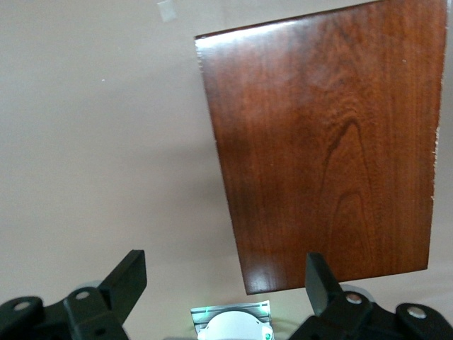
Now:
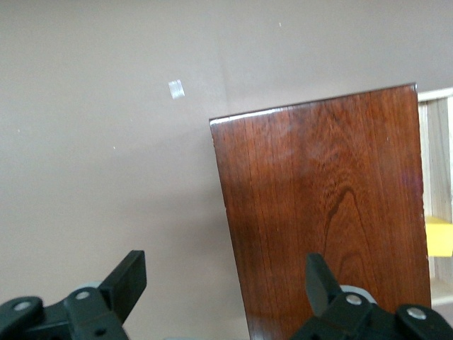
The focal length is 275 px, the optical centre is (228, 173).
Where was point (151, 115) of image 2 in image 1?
[140, 42]
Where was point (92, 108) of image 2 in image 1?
[75, 34]
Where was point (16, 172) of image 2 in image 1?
[4, 107]
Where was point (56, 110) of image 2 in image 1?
[36, 37]
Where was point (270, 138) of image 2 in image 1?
[266, 59]
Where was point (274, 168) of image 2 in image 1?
[270, 95]
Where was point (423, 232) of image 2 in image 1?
[432, 170]
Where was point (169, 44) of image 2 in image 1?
out of view
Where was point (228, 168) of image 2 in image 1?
[218, 95]
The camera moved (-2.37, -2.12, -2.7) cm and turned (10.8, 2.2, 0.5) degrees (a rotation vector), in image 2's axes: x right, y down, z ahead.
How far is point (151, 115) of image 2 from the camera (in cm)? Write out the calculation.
In image 1: (140, 42)
Lens distortion: small
With the camera's turn undone = (140, 42) rotated by (-10.8, -2.2, -0.5) degrees = (134, 101)
Parallax in x = 134 - 151 = -17 px
Pixels from centre = 134 - 228 = -94 px
Depth = (focal length * move right - pixels from centre * move ahead) / parallax = (275 * (-2.37) - (-94) * (-2.7)) / (-17) = (-651.75 - 253.8) / (-17) = -905.55 / (-17) = 53.3 cm
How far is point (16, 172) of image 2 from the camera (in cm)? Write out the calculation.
In image 1: (4, 107)
Lens distortion: small
With the camera's turn undone = (4, 107) rotated by (-10.8, -2.2, -0.5) degrees = (-8, 161)
Parallax in x = -8 - 16 = -24 px
Pixels from centre = -8 - 228 = -236 px
Depth = (focal length * move right - pixels from centre * move ahead) / parallax = (275 * (-2.37) - (-236) * (-2.7)) / (-24) = (-651.75 - 637.2) / (-24) = -1288.95 / (-24) = 53.7 cm
